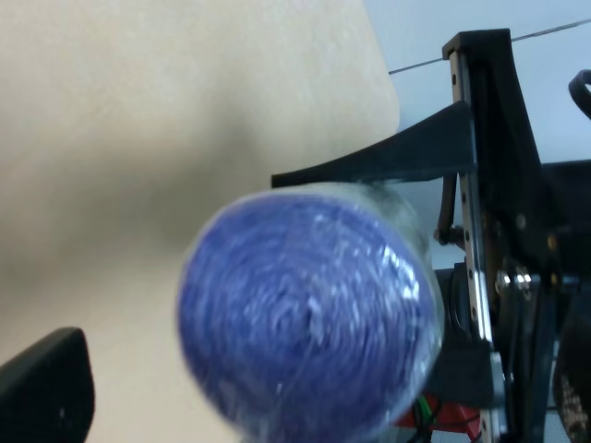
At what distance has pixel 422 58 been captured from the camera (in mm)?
645

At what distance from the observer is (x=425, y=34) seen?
0.630 metres

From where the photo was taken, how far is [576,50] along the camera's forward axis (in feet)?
2.095

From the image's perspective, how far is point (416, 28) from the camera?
62.7 centimetres

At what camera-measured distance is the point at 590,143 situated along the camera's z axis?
2.310 ft

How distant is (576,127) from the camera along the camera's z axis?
0.695 metres

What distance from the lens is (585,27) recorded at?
62.2 cm

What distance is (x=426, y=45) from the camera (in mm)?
636

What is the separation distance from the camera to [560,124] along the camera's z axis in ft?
2.273
